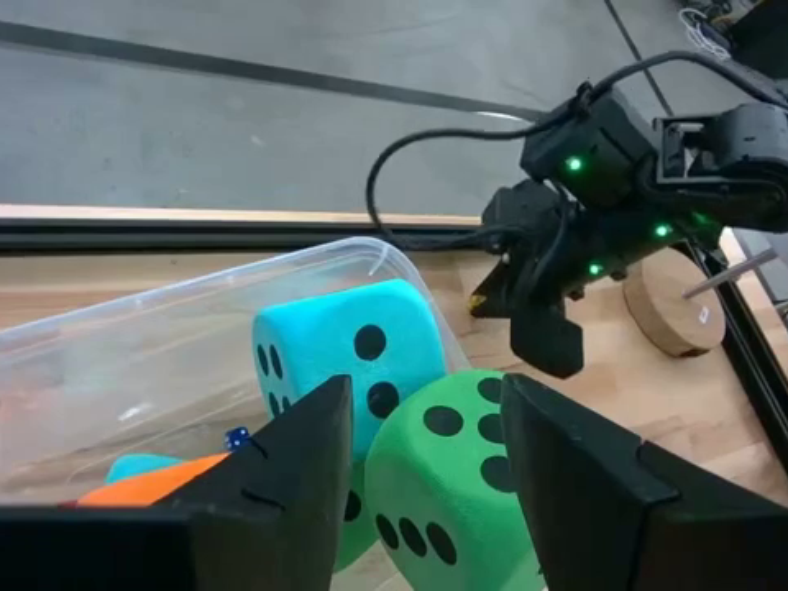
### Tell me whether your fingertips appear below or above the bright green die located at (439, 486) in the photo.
Above.

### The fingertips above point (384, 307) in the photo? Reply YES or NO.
NO.

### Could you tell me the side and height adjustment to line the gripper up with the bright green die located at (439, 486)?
Right by 1.0 cm / down by 7.5 cm.

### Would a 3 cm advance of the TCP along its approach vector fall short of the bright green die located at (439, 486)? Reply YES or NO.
YES.

